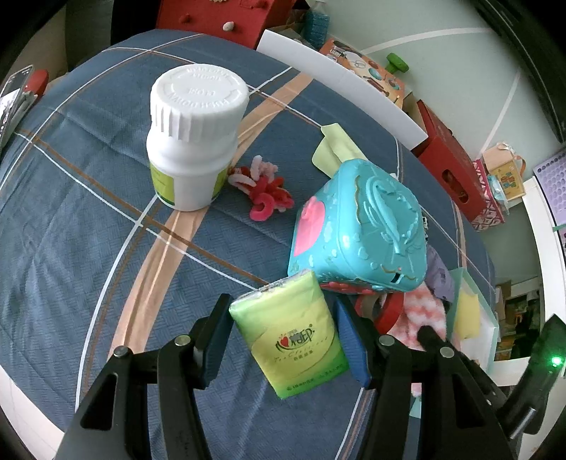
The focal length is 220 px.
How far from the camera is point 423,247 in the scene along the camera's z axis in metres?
0.129

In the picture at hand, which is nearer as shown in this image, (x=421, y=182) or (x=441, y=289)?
(x=441, y=289)

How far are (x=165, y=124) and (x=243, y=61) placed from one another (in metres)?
0.282

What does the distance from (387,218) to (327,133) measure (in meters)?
0.179

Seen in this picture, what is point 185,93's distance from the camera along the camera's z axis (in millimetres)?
75

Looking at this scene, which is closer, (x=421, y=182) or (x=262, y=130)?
(x=262, y=130)

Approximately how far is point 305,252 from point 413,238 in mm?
74

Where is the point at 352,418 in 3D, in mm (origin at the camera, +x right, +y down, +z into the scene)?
(69, 170, 152)

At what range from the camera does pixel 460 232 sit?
0.348m

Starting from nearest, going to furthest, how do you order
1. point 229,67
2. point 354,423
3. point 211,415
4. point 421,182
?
point 211,415, point 354,423, point 229,67, point 421,182

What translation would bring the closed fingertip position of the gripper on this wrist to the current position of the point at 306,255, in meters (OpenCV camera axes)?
(0.017, -0.027, 0.016)

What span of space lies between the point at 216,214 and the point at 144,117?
0.135 m

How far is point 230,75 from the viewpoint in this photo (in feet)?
0.290

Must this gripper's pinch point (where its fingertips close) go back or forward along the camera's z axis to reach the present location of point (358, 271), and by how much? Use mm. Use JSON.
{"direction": "back", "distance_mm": 25}

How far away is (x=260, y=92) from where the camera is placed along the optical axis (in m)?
0.229

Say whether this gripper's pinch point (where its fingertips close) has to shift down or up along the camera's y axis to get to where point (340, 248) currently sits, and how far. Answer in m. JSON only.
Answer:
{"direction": "up", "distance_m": 0.032}

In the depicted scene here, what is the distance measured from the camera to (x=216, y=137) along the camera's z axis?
0.094 meters

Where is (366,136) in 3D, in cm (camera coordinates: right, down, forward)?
(13.1, -16.5, 29.0)

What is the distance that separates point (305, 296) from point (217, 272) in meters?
0.078

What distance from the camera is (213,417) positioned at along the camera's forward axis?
115 mm

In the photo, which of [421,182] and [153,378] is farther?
[421,182]

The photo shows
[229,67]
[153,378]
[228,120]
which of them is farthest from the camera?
[229,67]

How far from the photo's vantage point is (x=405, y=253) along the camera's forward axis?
11.8cm

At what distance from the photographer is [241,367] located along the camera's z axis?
0.450 ft

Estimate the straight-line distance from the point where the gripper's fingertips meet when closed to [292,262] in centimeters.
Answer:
4.3

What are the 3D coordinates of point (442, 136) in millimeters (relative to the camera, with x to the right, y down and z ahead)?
(430, -287, 408)

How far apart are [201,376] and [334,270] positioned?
0.287 feet
